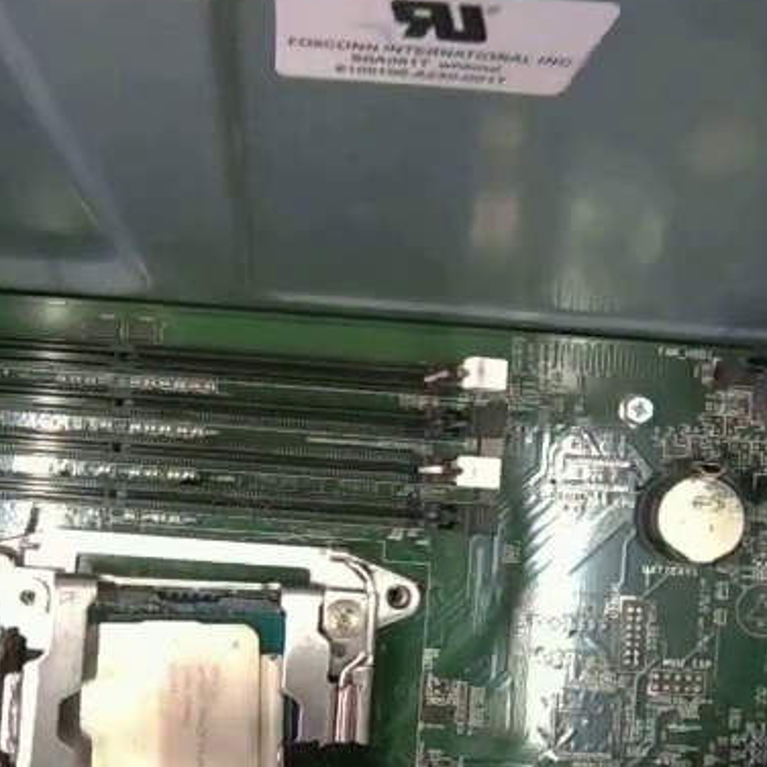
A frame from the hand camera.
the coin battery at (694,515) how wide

2.4 centimeters

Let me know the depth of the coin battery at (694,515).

17.9 centimeters

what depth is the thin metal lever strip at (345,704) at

17.8 centimeters

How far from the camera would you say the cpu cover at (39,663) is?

17.6 centimeters

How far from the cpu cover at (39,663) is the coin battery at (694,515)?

14.8 centimeters

